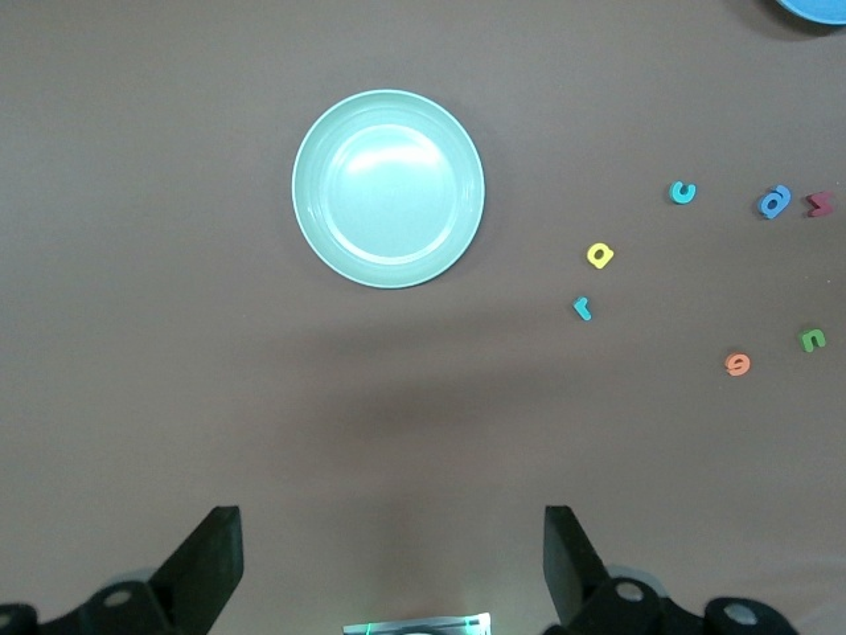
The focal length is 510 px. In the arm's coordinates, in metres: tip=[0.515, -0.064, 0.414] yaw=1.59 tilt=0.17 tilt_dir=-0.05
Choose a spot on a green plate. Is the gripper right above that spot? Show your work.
Green plate: pixel (389, 179)
Where the gripper would land: (421, 283)
Gap right in the picture ~ -0.032 m
Gap up in the picture ~ 0.112 m
Picture right, in the arm's axes = (cos(yaw), sin(yaw)) = (cos(1.59), sin(1.59)) = (-0.019, 1.000)
Picture up, in the arm's axes = (-sin(yaw), cos(yaw)) = (-1.000, -0.019)
Move = gap right * picture right + gap up * picture up = -0.032 * (-0.019, 1.000) + 0.112 * (-1.000, -0.019) = (-0.111, -0.034) m
New position = tip + move = (0.515, -0.064) + (-0.111, -0.034) = (0.404, -0.098) m
Length of the move = sqrt((-0.111)**2 + (-0.034)**2) = 0.116 m
Lined up (within 0.02 m)? 0.116 >= 0.02, so no
